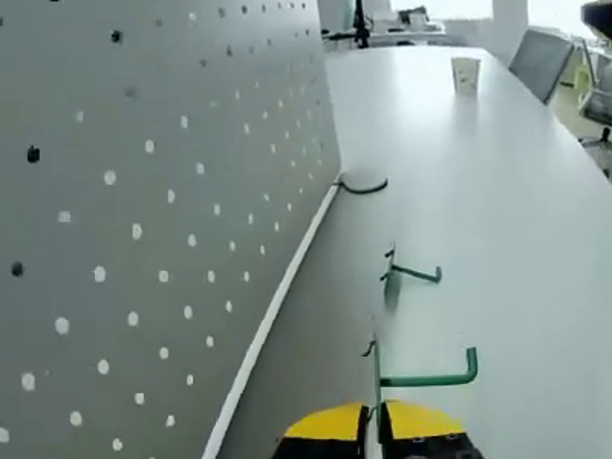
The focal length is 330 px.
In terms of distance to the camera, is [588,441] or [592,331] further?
[592,331]

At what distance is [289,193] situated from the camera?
265 millimetres

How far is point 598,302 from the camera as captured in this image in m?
0.17

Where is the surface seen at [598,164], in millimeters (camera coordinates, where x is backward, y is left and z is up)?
(-1568, -2038, 530)

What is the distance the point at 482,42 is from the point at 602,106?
3.50 m

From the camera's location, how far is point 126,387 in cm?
11.3

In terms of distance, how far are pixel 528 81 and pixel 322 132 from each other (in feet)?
2.43

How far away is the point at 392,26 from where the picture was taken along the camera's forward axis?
10.138ft

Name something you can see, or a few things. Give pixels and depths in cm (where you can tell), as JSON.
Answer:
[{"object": "white perforated mounting plate", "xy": [106, 185], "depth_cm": 10.9}, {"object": "green hook assembly", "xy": [426, 380]}, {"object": "paper cup", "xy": [465, 72], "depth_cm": 59.5}, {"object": "white table", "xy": [563, 338], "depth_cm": 15.8}, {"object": "black cable", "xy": [361, 192]}]

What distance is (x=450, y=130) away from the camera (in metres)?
0.46

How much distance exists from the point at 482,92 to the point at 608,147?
6.900 ft

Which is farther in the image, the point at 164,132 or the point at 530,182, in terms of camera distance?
the point at 530,182

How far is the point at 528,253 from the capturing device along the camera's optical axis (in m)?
0.23

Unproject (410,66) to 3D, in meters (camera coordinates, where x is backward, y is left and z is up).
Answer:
(-0.973, -0.333, 0.570)

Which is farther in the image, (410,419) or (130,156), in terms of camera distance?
(130,156)

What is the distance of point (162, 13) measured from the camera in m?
0.12

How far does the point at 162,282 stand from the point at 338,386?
120 millimetres

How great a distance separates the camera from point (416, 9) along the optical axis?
10.002 ft
